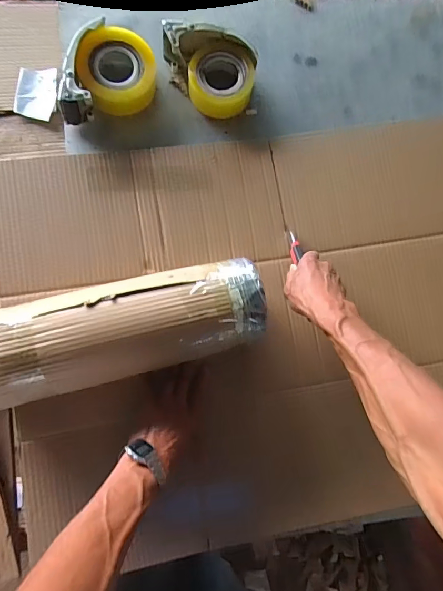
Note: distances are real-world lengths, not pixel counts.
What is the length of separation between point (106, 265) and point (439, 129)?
63.8 cm

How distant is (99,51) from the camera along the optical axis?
1.920ft

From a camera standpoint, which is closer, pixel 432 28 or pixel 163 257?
pixel 163 257

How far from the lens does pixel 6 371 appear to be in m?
0.458

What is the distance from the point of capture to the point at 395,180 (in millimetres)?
675

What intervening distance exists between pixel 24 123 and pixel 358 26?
615 millimetres

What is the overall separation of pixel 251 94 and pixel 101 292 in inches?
17.05

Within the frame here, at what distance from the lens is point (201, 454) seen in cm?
60.6

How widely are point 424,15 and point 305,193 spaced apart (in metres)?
0.409

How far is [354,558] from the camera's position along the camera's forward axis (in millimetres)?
1311

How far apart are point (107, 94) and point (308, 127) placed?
1.115 ft

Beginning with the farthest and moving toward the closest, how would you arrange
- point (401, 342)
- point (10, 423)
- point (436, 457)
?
point (401, 342) > point (10, 423) > point (436, 457)

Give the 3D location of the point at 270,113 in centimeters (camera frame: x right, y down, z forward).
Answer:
(8.6, -32.0, 66.6)

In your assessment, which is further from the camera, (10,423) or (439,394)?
(10,423)

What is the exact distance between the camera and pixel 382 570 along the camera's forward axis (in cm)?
134.8

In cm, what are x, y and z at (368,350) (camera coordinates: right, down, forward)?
(15.8, 5.9, 40.8)

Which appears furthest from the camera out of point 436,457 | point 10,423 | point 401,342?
point 401,342

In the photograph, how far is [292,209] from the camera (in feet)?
2.147

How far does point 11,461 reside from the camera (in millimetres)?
588

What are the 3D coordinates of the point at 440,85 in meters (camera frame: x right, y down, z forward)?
(0.399, -0.383, 0.690)

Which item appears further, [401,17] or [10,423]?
[401,17]

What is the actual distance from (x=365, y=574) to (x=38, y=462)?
1307 millimetres

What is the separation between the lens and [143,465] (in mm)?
460
